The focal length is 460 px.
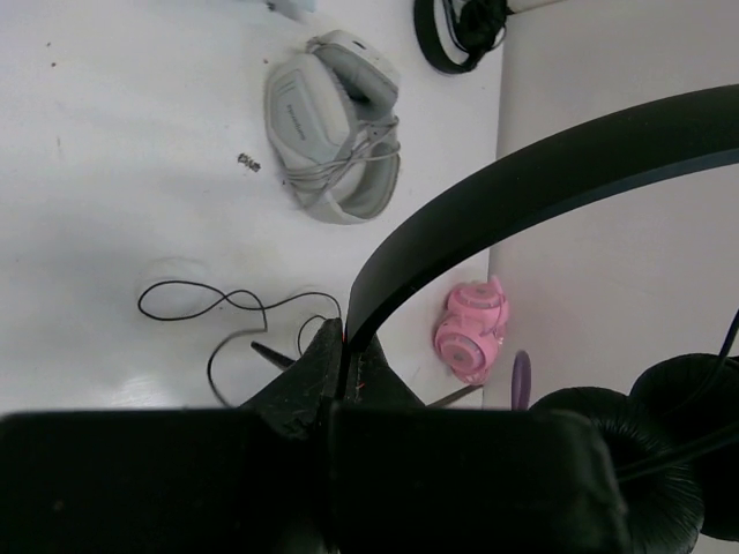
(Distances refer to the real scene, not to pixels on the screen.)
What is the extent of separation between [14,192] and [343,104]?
292 mm

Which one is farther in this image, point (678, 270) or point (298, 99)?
point (678, 270)

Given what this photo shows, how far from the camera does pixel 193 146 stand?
1.434 feet

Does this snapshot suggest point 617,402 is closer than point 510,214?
No

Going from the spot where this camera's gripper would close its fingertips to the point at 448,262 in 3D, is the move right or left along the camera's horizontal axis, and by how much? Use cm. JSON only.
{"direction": "right", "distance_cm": 2.3}

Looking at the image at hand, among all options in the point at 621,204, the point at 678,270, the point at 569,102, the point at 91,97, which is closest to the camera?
the point at 91,97

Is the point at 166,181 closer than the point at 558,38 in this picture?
Yes

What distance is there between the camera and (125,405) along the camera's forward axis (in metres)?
0.419

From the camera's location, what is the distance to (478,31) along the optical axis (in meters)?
0.705

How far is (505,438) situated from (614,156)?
0.075 meters

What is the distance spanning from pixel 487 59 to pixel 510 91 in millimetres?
90

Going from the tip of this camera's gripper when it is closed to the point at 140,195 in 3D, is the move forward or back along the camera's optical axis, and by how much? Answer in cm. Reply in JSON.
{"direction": "forward", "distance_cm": 25.7}

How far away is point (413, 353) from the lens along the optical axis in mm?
757

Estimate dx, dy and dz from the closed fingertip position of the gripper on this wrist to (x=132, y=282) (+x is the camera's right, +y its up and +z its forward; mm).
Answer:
(-210, 16, 261)

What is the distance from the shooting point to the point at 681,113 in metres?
0.088

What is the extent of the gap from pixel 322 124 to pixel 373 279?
1.209 ft

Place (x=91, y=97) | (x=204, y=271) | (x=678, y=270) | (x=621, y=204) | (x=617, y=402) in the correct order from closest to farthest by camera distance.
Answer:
(x=617, y=402) → (x=91, y=97) → (x=204, y=271) → (x=678, y=270) → (x=621, y=204)

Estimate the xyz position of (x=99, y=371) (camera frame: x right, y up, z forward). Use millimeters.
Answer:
(-239, -80, 399)

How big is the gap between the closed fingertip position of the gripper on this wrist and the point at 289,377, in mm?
54

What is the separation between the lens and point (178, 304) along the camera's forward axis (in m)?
0.446

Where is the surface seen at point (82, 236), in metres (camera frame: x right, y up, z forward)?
(-0.240, 0.038, 0.376)

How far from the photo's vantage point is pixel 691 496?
0.158 m

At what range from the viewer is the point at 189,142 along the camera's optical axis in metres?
0.434

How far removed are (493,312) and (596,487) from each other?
738mm

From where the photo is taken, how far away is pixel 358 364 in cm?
10.5

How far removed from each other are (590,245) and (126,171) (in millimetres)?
716

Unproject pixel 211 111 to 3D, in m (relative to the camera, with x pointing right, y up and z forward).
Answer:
(-0.156, 0.168, 0.445)
